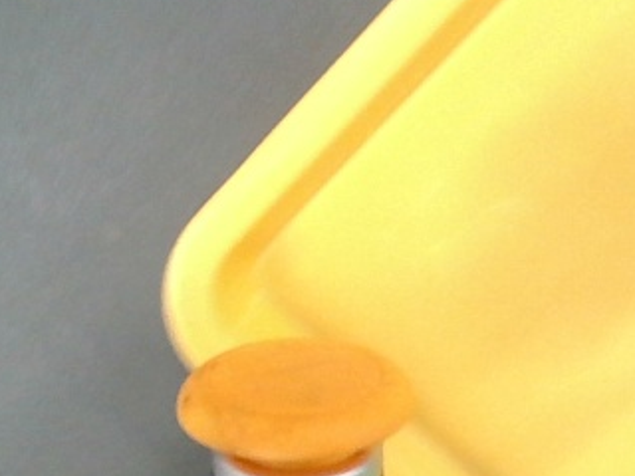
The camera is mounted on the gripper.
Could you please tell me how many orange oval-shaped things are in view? Just one
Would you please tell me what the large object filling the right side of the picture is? It looks like a yellow tray with a raised rim and a rounded corner.
Quick one: depth of the spot at (294, 399)? 12.4 centimetres
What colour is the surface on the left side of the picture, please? The surface on the left is dark grey.
